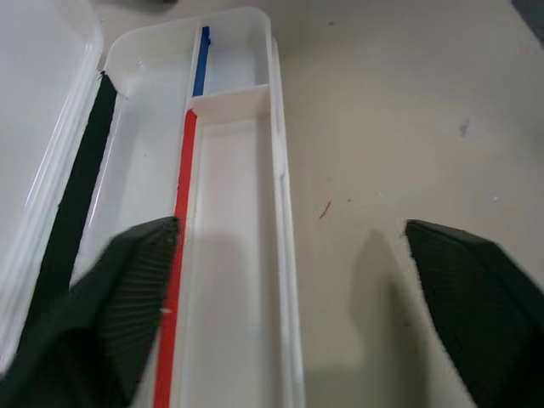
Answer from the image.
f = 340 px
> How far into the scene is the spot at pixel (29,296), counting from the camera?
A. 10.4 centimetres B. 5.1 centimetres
A
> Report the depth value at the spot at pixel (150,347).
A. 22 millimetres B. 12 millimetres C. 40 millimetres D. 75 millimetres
D
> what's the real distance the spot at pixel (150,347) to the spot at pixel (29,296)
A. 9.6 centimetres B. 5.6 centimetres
B
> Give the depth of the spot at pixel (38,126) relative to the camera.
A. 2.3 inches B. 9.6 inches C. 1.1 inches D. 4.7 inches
D
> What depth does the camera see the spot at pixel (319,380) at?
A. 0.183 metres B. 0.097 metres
B
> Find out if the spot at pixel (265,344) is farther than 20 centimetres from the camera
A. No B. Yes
A
